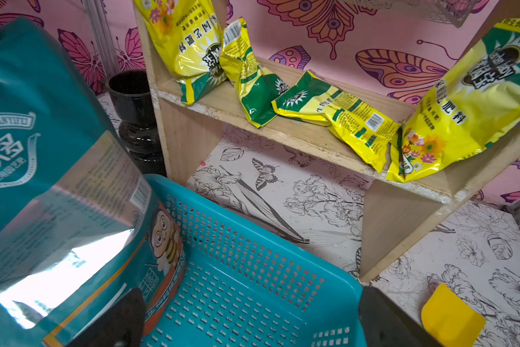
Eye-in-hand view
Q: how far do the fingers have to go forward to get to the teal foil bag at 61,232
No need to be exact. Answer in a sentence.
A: Along the tool axis, the teal foil bag at 61,232 sits beyond the tool tip by 8 centimetres.
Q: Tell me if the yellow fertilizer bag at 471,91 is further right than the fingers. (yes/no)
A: Yes
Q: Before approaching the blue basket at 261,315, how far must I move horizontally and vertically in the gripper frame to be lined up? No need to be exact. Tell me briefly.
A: It's 1 centimetre to the right and 23 centimetres down.
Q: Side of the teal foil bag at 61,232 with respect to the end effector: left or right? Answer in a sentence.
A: To grasp the teal foil bag at 61,232, the jaws have to slide left.
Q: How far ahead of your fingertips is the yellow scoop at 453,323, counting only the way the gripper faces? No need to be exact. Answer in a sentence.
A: Looking down the gripper's axis, the fingertips are behind the yellow scoop at 453,323 by 15 centimetres.
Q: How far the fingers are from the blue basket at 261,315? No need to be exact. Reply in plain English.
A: Straight-line range from the fingertips to the blue basket at 261,315: 28 centimetres.
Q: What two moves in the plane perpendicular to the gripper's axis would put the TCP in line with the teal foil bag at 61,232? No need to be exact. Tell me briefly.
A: Shift 16 centimetres to the left and 4 centimetres down.
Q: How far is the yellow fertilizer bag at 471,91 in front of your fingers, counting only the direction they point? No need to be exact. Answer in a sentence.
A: The forward distance from the fingertips along the gripper's pointing direction to the yellow fertilizer bag at 471,91 is 15 centimetres.
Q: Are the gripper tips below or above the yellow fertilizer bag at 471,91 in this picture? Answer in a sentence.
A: The gripper tips appear below the yellow fertilizer bag at 471,91 in the picture.
